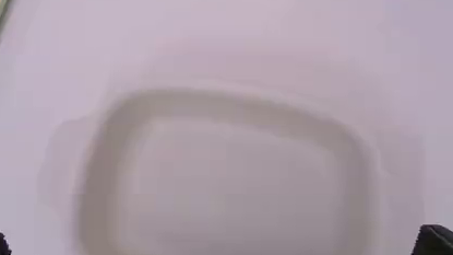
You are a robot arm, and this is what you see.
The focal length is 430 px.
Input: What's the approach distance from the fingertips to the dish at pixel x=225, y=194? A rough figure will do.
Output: About 17 cm along the axis.
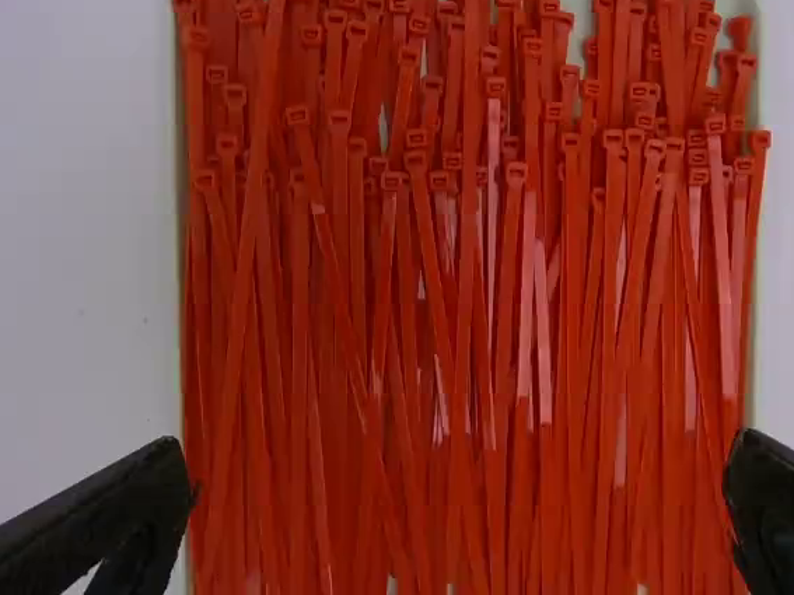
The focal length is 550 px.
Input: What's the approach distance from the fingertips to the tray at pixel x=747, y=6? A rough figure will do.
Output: About 22 cm along the axis.
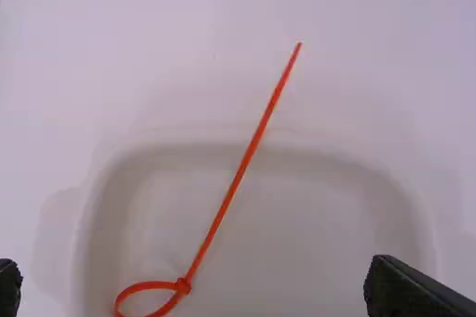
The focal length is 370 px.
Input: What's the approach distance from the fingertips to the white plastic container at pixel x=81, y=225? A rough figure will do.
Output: About 10 cm along the axis.
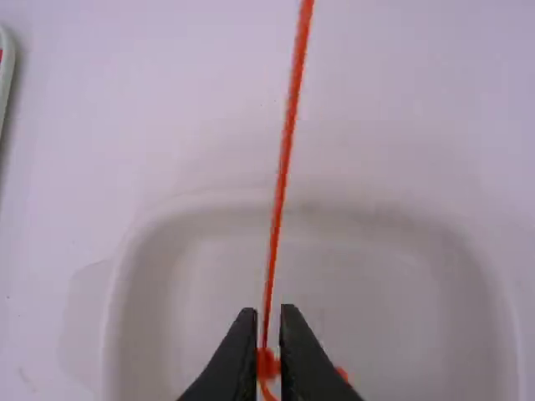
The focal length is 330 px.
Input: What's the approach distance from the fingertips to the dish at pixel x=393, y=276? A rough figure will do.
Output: About 8 cm along the axis.
